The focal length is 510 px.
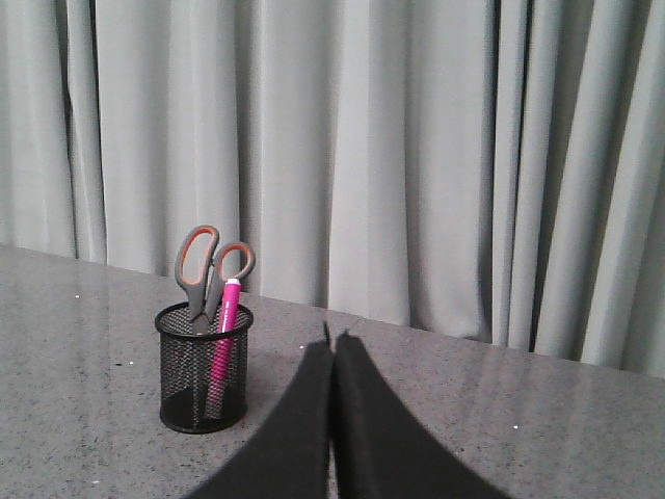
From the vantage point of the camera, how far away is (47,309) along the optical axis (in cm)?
71.4

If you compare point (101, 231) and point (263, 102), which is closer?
point (263, 102)

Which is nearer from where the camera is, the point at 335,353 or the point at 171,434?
the point at 335,353

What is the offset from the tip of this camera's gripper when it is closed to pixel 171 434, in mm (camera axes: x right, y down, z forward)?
(-148, 144, 344)

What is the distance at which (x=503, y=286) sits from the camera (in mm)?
695

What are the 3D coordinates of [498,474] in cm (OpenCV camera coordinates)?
(13.6, 19.9, 43.3)

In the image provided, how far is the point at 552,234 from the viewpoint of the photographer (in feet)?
2.237

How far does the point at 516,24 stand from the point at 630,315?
0.398 meters

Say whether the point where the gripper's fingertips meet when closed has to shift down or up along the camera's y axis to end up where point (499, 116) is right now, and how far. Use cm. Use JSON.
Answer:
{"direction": "up", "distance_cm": 18.9}

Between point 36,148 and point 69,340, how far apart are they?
46.6cm

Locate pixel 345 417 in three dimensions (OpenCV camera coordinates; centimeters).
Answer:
(0.2, 3.0, 8.6)

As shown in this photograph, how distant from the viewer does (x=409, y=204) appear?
0.743m

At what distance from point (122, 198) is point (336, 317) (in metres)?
0.424

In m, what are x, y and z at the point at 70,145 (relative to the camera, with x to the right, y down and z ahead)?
(-0.474, -0.166, 0.913)

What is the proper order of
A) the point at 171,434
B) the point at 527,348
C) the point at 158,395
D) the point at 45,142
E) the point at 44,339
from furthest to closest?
the point at 45,142, the point at 527,348, the point at 44,339, the point at 158,395, the point at 171,434

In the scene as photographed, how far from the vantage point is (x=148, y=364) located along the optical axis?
58.1 cm

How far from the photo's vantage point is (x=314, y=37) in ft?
2.398

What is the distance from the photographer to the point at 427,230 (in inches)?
29.39

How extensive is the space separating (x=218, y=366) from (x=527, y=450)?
291 mm

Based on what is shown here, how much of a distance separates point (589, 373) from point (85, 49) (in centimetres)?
87.9

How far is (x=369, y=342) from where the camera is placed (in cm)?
67.1

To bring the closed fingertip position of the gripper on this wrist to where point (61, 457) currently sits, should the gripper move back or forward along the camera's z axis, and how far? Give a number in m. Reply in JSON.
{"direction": "forward", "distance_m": 0.301}

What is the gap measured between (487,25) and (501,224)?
0.254 m

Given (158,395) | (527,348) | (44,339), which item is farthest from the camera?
(527,348)

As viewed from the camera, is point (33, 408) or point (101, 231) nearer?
point (33, 408)

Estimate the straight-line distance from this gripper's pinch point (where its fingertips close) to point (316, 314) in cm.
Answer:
64.4

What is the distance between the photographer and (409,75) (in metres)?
0.703
